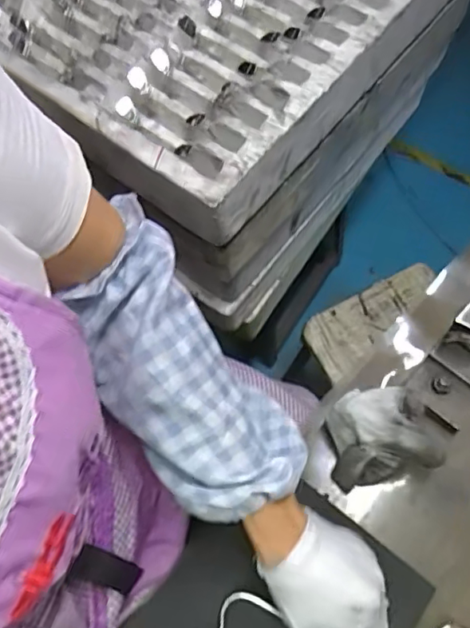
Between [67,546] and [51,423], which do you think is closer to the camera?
[51,423]

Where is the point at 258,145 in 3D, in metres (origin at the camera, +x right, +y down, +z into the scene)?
(0.022, -0.156, 0.514)

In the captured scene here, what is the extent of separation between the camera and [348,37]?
55.9cm

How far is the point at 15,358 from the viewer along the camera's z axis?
0.260 metres

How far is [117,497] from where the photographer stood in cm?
46.5

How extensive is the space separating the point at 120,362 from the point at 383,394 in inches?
9.06

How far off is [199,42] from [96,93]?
138mm

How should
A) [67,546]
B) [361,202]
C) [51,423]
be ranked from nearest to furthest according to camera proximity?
[51,423] → [67,546] → [361,202]

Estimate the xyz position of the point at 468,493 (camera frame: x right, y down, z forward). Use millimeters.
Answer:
(208, 159, 501)

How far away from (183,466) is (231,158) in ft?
0.900

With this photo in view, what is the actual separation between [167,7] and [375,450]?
1.631ft

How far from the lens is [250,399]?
0.465m

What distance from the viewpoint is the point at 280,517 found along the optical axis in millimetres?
405

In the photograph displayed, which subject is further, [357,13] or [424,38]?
[424,38]

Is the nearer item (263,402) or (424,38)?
(263,402)

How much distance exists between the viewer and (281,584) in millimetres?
390

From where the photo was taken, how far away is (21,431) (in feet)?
0.871

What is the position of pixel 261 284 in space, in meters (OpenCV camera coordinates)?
(0.037, -0.043, 0.783)

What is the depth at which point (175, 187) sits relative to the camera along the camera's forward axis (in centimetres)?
50.7

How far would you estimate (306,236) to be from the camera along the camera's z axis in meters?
0.855

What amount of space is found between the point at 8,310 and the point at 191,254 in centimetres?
37.1

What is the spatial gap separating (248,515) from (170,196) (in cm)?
29.3

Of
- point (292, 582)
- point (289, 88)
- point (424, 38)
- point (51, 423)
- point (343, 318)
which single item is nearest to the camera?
point (51, 423)
